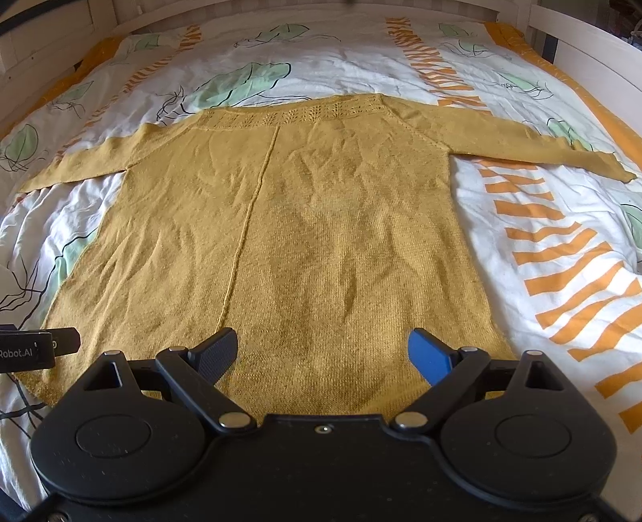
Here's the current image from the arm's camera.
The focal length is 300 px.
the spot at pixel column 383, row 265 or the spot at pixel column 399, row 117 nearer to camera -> spot at pixel column 383, row 265
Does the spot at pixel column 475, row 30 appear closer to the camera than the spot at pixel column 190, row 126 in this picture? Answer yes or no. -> no
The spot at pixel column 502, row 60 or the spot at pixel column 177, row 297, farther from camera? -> spot at pixel column 502, row 60
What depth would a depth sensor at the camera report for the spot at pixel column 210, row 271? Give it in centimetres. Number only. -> 22.5
